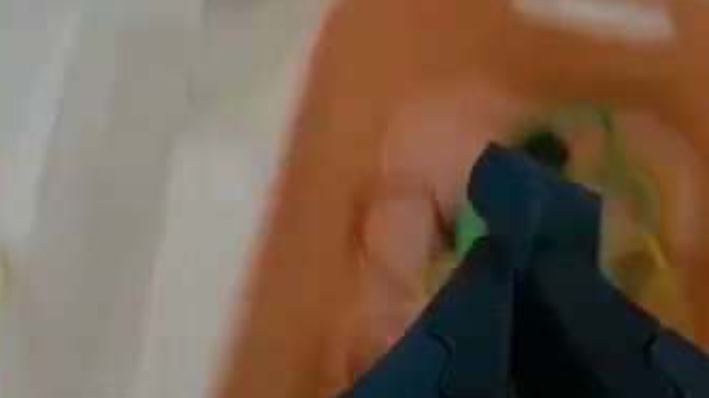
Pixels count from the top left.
- Is the gap between the camera and pixel column 116, row 284 smaller than 30 centimetres? Yes or no?
- yes
- I'm trying to tell which is farther from the camera, pixel column 450, row 20 or pixel column 475, row 337. Answer in a sentence.
- Between pixel column 475, row 337 and pixel column 450, row 20, the one that lies farther from the camera is pixel column 450, row 20.
- Of pixel column 518, row 275 and pixel column 158, row 50, which one is farther from the camera? Answer in a sentence.
- Between pixel column 158, row 50 and pixel column 518, row 275, the more distant from the lens is pixel column 158, row 50.
- Please determine how far apart pixel column 450, row 20 and pixel column 116, row 284 are. Answer in a sentence.
- The direct distance between pixel column 450, row 20 and pixel column 116, row 284 works out to 15 centimetres.
- Range to pixel column 356, row 81? Answer in a sentence.
- The distance between the lens and pixel column 356, row 81 is 21 centimetres.
- dist pixel column 341, row 277 to pixel column 475, row 337? Answer in a sentence.
- Measured in 3D, the distance from pixel column 341, row 277 to pixel column 475, row 337 is 17 centimetres.
